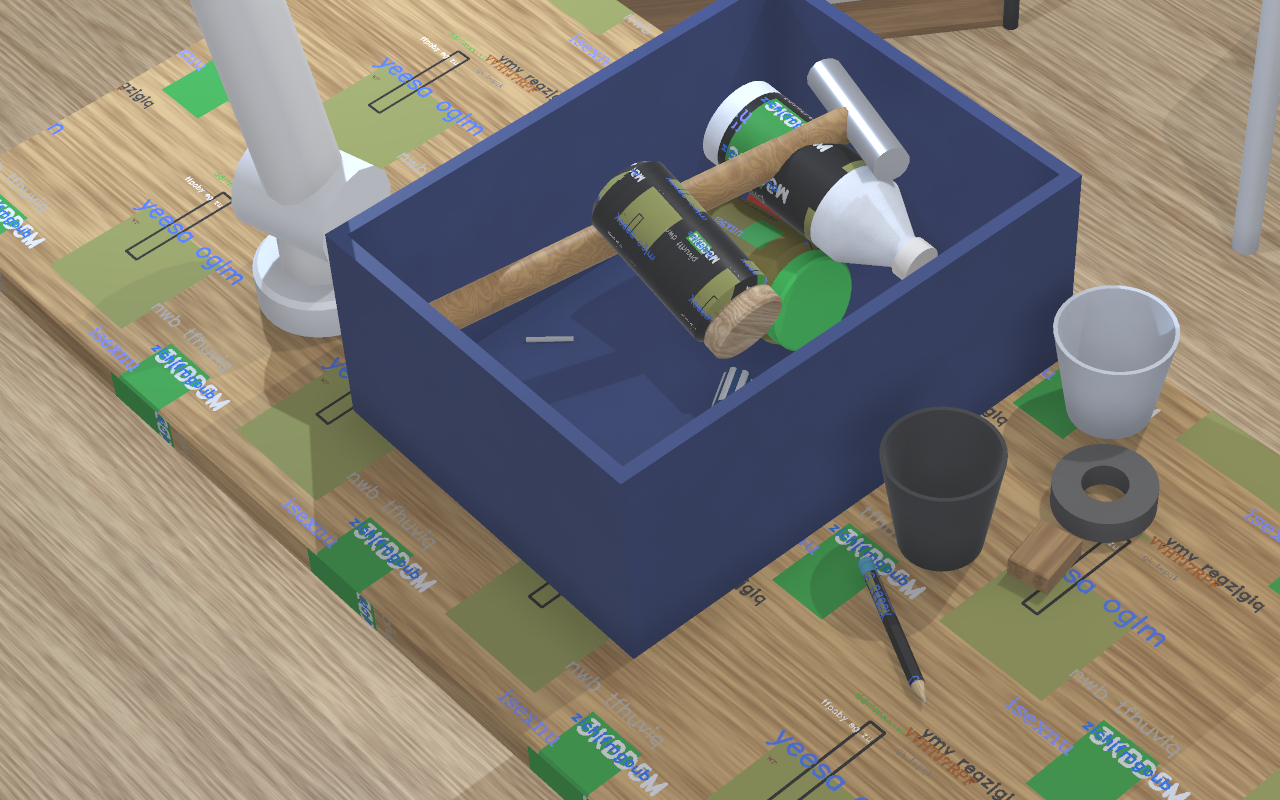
- How far off is the pencil located at (892, 626) from whoever took this picture, in m? Digits only.
= 2.05
- How far off is the block located at (1044, 557) from whoever took this picture, in m? Digits only.
= 2.07
- How far off is point (697, 5) from whoever took this picture, in m? Digits only.
= 3.62
- How far off is point (946, 135) from whoever took this picture, in m? Digits only.
= 2.18
- How far off is point (670, 13) from whoever took this picture, in m? Digits only.
= 3.61
- How far off is point (797, 260) from whoever took this picture, in m? Digits only.
= 2.15
